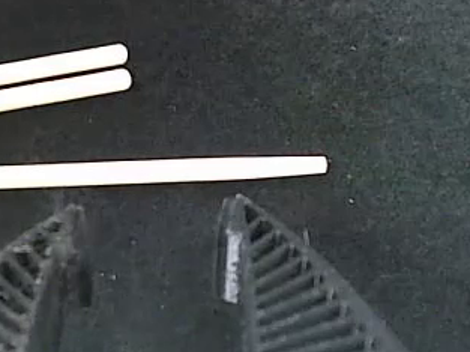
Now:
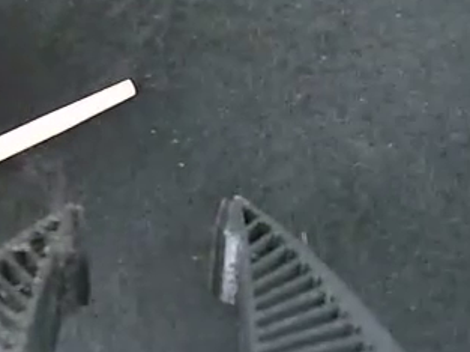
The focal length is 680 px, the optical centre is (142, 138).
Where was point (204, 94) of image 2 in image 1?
[388, 137]
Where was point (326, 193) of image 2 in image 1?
out of view
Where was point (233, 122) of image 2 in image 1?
[411, 173]
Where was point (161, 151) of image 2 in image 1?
[334, 181]
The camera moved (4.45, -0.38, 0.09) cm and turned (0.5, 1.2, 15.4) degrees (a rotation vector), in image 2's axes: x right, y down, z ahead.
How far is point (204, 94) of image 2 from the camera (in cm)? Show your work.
Match in image 1: (388, 137)
Lens distortion: small
With the camera's turn undone = (388, 137) rotated by (-0.5, -1.2, -15.4) degrees = (364, 80)
Parallax in x = 364 - 204 = 160 px
Pixels from centre = 364 - 142 = 222 px
Depth = (focal length * move right - pixels from centre * move ahead) / parallax = (680 * 4.45 - 222 * 0.09) / 160 = (3026 - 19.98) / 160 = 3006.02 / 160 = 18.8 cm
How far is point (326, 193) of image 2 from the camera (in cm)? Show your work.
Match in image 1: out of view, so can't triangulate
Depth by eye ≈ 17.9 cm
